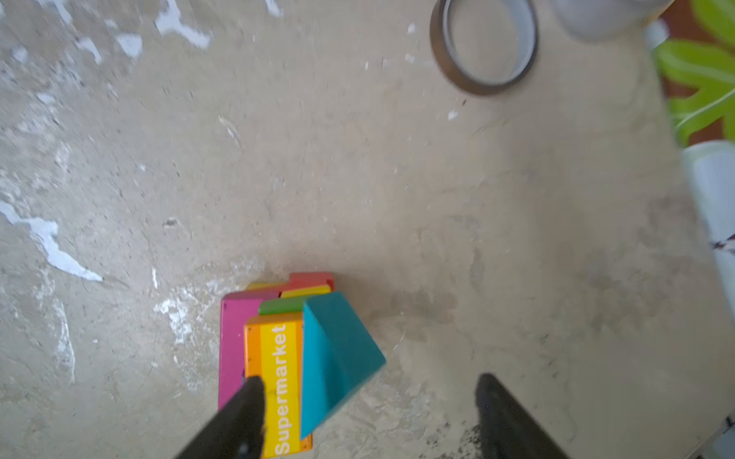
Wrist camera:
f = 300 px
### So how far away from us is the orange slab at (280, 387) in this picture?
5.5 in

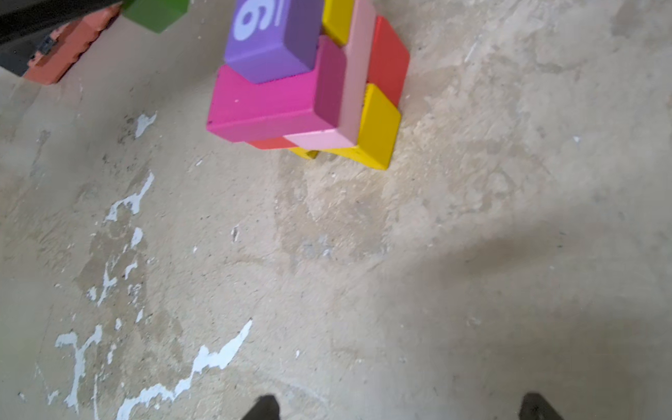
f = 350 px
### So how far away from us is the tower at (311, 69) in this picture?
5.0 in

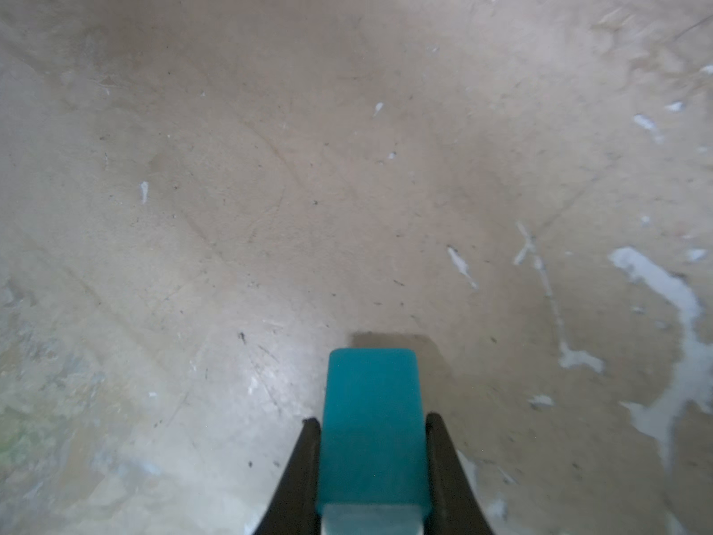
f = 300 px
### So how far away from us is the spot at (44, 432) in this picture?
4.9 in

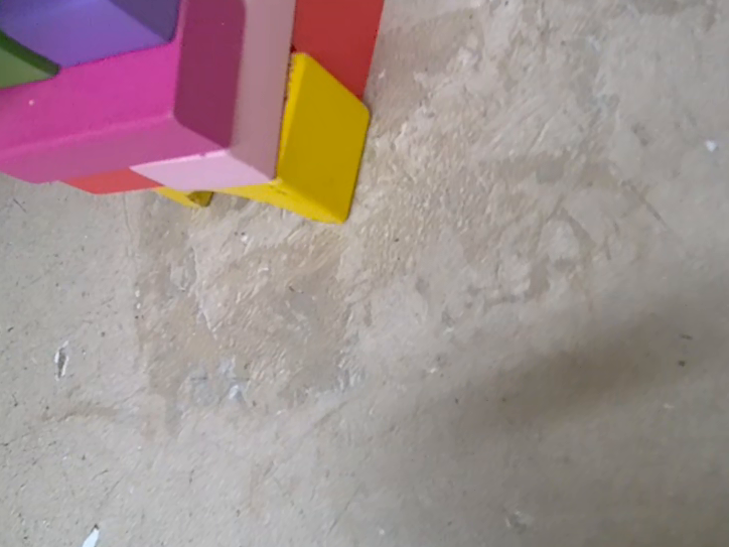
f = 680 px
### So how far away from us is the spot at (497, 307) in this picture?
5.7 in

